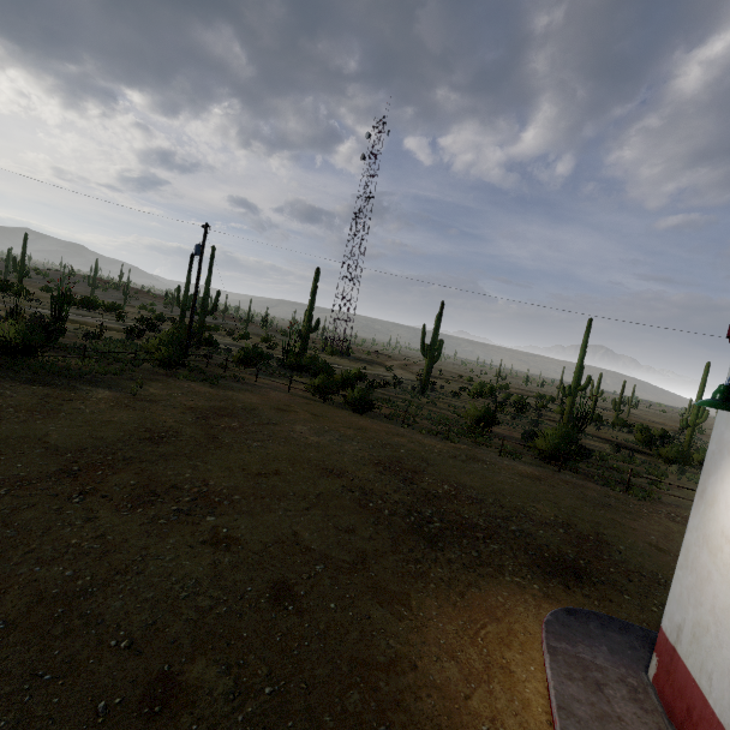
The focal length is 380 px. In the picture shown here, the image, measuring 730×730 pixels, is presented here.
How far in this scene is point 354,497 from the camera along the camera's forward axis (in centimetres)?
944

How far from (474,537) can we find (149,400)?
495 inches

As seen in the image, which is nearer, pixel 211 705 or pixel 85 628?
pixel 211 705

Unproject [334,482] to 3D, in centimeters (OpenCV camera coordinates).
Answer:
(-81, 313, 1017)

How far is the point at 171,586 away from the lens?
17.5 ft

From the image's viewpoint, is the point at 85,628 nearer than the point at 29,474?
Yes

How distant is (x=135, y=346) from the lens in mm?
26732

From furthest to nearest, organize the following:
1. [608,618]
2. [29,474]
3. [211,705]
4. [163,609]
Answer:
[29,474] > [608,618] > [163,609] > [211,705]

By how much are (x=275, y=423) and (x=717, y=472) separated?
13307 mm

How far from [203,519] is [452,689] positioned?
4972 mm

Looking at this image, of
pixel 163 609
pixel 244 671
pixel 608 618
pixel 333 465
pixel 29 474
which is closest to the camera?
pixel 244 671

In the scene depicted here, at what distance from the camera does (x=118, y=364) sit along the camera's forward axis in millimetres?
20394

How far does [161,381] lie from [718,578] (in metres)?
20.0

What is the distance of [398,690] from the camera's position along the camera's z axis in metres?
4.42

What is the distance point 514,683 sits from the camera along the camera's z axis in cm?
493

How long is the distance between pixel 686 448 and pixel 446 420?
2715cm

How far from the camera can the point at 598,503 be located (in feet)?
43.8

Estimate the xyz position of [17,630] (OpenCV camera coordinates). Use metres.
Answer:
(-3.87, 2.97, 4.28)

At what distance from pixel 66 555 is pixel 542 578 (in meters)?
8.16

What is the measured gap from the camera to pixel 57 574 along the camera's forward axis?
204 inches

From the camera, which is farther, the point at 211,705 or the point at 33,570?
the point at 33,570

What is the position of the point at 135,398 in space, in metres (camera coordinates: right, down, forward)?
(-8.73, 1.30, 14.64)

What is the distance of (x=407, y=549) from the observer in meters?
7.55
